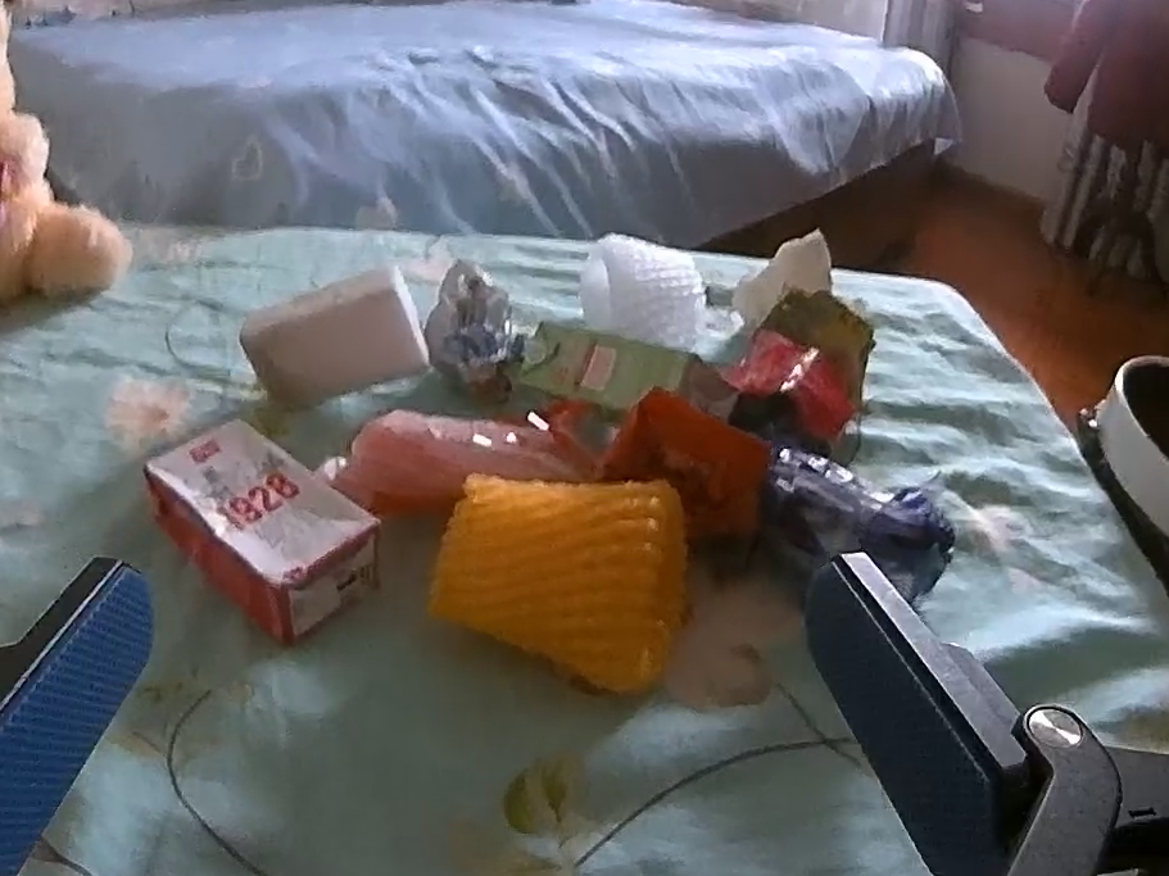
With fingers that open to 3.6 inches, is the white block at (331, 334) narrow enough for the gripper to close around it? -> Yep.
With the camera as the reference point, is the floral green cloth at (307, 799) closer or farther than the white block at (331, 334)? -> Closer.
What vertical direction in the picture is the red-and-white carton at (262, 525) from the white block at (331, 334), up or down? -> Down.
Compared with the white block at (331, 334), is the floral green cloth at (307, 799) down or up in the picture? -> Down.
